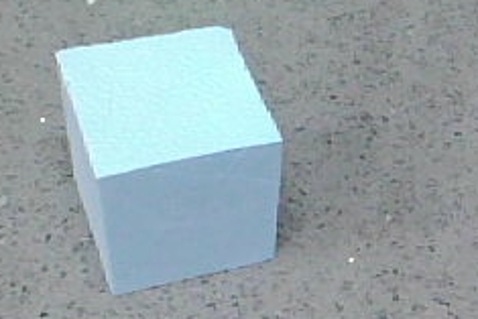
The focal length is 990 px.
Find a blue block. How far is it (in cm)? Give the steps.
Position in the image: (177, 143)
Edges: (151, 36), (204, 272)
Span in pixels = sqrt((204 - 151)^2 + (272 - 36)^2) = 242 px
Physical span: about 8.2 cm
Distance from the camera = focal length * physical span / span in pixels = 990 * 8.2 / 242 = 33.5 cm
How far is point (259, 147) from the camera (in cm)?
31.4
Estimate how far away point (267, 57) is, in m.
0.429
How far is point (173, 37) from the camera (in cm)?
33.9
